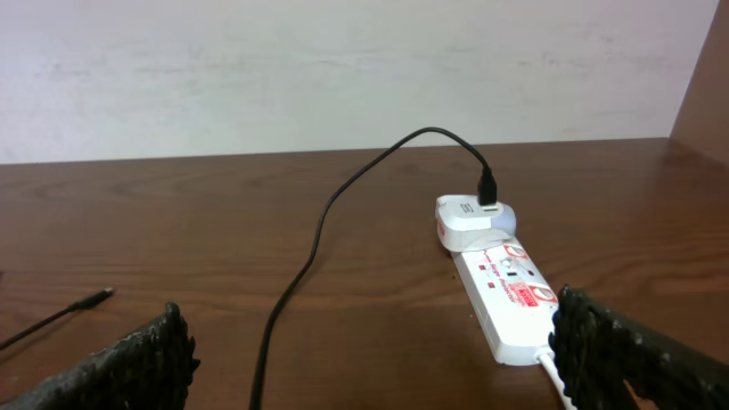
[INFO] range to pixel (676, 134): 62.0cm.
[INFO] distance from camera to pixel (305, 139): 60.9cm.
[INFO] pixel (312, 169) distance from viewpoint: 56.1cm.
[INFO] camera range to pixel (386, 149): 61.9cm.
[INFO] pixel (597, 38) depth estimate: 54.8cm.
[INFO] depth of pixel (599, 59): 56.4cm.
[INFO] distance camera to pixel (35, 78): 54.4cm.
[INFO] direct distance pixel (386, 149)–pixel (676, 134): 49.2cm.
